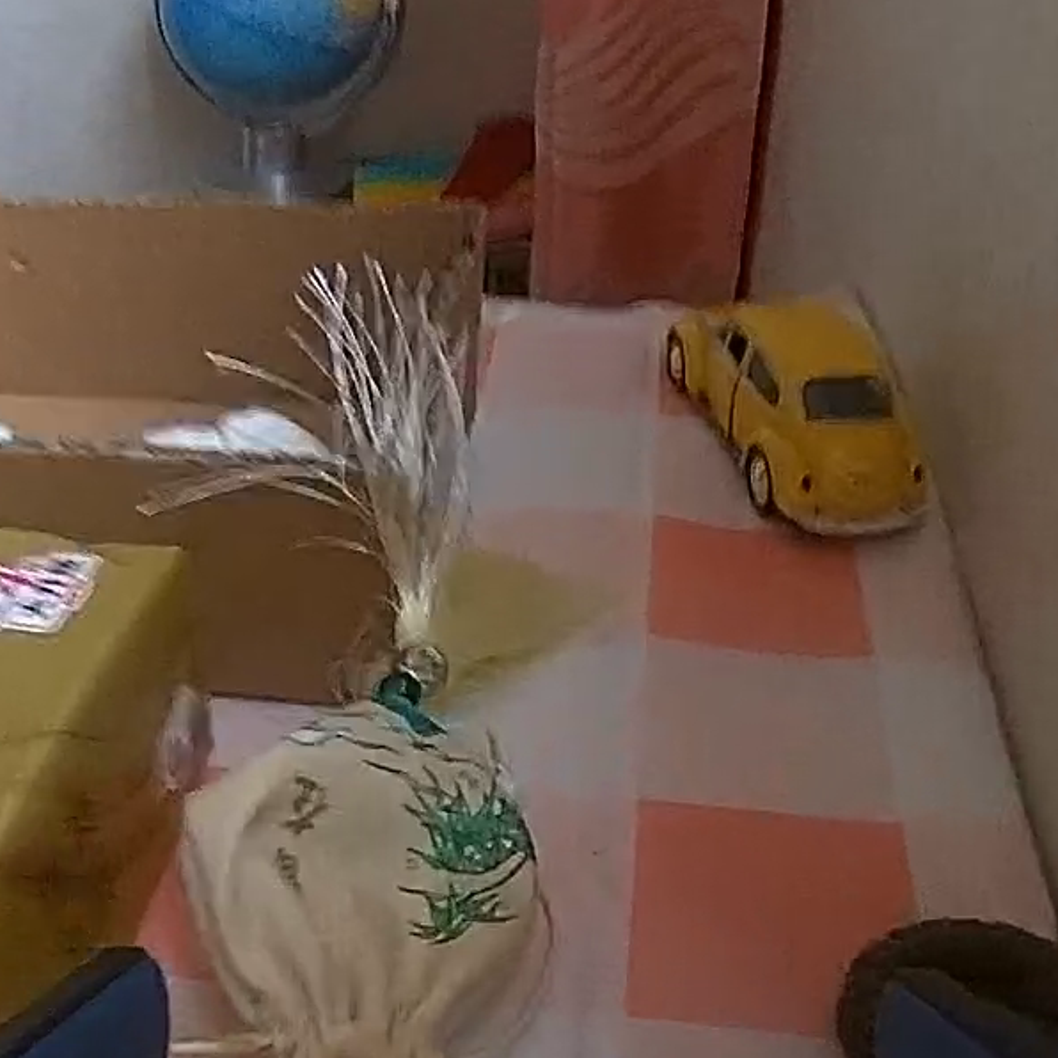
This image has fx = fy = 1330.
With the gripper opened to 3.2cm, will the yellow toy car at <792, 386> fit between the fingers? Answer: No
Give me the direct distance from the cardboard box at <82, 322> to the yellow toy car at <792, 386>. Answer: 20.9cm
